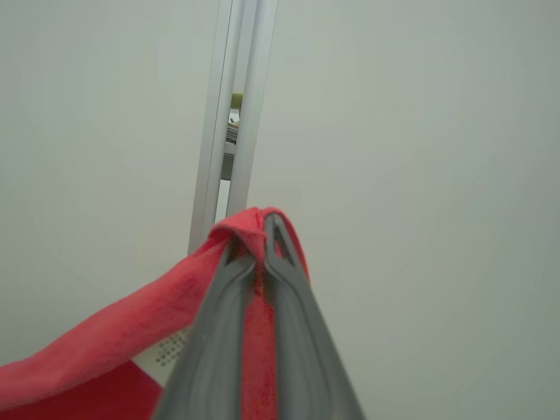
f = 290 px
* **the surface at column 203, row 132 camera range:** 45.5 cm
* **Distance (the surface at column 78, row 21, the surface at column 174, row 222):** 36.5 cm
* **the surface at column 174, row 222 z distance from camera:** 46.3 cm
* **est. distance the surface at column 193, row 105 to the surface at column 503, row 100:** 47.9 cm
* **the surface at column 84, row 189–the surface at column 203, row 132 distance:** 22.1 cm
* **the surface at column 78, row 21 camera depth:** 43.0 cm
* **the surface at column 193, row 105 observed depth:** 44.5 cm
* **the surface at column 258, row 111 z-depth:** 45.1 cm
